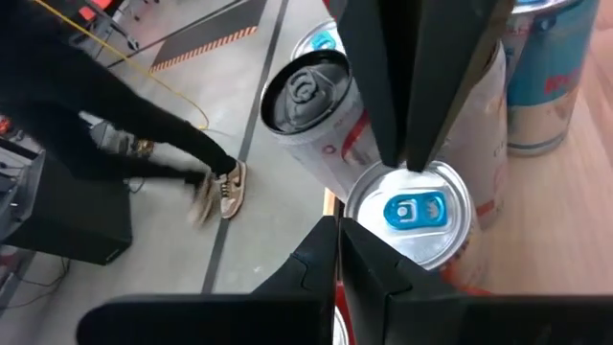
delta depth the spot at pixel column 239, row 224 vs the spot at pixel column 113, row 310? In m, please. 1.54
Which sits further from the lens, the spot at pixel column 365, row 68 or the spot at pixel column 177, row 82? spot at pixel column 177, row 82
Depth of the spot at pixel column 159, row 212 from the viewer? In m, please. 1.98
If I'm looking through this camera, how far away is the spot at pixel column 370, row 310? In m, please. 0.07
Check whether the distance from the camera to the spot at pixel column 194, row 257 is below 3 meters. Yes
